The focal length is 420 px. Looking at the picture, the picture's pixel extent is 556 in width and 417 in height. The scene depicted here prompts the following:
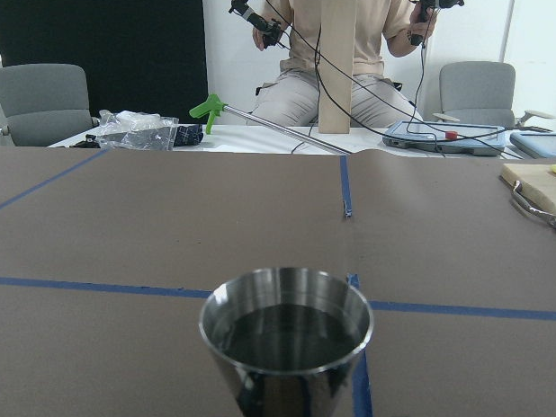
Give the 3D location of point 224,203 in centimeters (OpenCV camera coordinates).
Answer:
(-6.3, -0.6, 49.3)

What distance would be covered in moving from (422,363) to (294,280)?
0.541 ft

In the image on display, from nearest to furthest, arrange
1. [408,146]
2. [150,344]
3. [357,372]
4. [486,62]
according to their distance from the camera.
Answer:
[357,372] → [150,344] → [408,146] → [486,62]

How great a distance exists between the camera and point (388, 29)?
1642 mm

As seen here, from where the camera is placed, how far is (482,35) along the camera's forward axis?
91.05 inches

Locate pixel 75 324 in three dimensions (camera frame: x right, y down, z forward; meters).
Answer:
(-0.142, 0.082, 0.293)

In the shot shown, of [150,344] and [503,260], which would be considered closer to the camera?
[150,344]

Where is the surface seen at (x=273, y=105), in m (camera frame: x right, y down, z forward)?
(-0.014, -0.364, 1.481)

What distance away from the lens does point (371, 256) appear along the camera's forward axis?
0.38 m

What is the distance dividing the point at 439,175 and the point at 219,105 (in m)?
0.80

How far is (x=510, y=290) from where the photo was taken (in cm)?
32.5

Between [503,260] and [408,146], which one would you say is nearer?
[503,260]

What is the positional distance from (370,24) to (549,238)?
1411 mm

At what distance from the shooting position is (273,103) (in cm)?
148.4

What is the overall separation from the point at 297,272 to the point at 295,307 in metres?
0.01

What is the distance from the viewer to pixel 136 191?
53.4 centimetres

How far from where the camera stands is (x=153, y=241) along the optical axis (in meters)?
0.41

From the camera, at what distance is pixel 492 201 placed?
48.9 cm

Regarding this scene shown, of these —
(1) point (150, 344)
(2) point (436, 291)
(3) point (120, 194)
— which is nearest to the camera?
(1) point (150, 344)

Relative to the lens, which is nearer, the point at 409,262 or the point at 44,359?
the point at 44,359

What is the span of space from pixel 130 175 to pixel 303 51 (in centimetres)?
121.8

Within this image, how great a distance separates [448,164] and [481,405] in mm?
458

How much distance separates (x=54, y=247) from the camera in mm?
398
